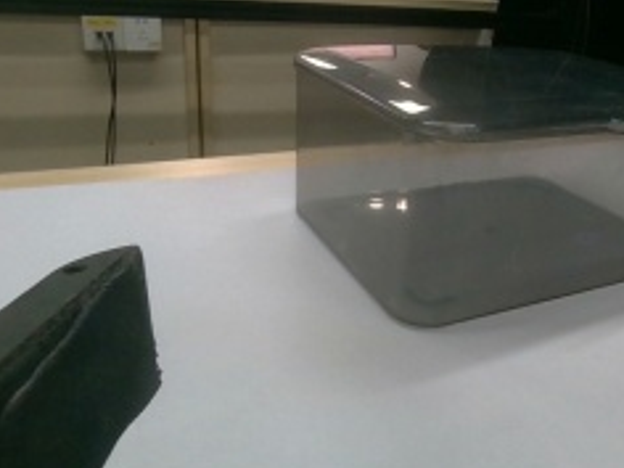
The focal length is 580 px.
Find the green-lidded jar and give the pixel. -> not in this picture
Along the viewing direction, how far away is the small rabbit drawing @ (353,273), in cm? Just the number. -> small rabbit drawing not visible
